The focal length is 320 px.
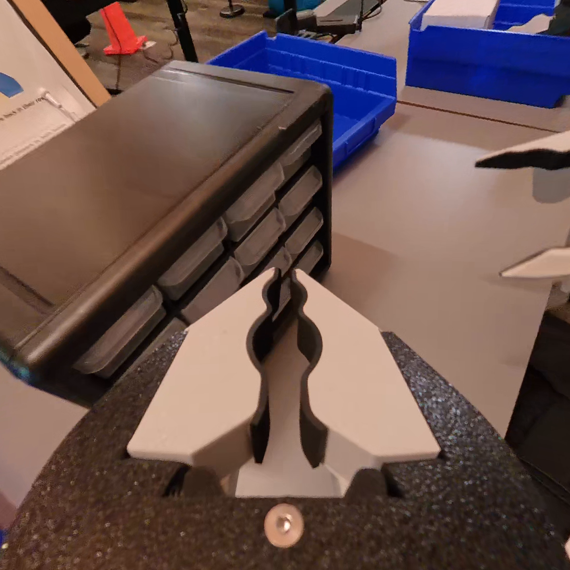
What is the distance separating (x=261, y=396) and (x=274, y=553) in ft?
0.108

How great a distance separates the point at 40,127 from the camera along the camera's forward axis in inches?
15.49

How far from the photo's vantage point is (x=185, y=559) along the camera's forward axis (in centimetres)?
4.4

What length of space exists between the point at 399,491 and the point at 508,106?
29.14 inches

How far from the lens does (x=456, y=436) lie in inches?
2.57

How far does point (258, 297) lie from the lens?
0.113 m

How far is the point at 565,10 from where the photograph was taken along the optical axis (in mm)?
520

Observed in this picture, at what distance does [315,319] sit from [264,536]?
0.063m

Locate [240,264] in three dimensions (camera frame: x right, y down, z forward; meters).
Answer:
(-0.034, -0.014, 0.248)

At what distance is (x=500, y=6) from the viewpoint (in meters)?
0.669

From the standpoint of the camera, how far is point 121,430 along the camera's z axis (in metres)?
0.066

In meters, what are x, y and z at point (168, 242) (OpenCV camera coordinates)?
(-0.061, -0.021, 0.170)

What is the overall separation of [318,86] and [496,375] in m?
0.307

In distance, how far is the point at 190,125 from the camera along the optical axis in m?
0.230

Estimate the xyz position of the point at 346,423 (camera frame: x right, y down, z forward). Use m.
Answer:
(0.013, 0.031, 0.068)

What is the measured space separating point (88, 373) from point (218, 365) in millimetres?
110

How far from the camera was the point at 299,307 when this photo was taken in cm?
12.6
